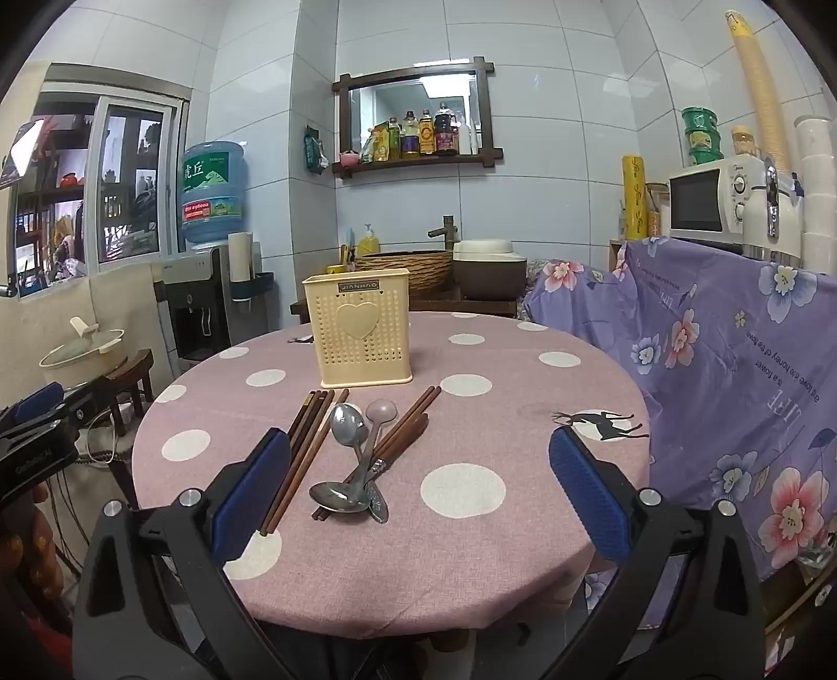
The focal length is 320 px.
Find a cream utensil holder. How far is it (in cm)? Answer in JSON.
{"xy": [359, 330], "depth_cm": 42.3}
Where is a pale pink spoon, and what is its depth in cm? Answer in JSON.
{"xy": [382, 411], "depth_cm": 35.8}
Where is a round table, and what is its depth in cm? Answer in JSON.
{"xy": [523, 550], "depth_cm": 17.8}
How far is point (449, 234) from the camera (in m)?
1.29
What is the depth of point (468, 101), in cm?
116.6
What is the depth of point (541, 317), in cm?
90.3
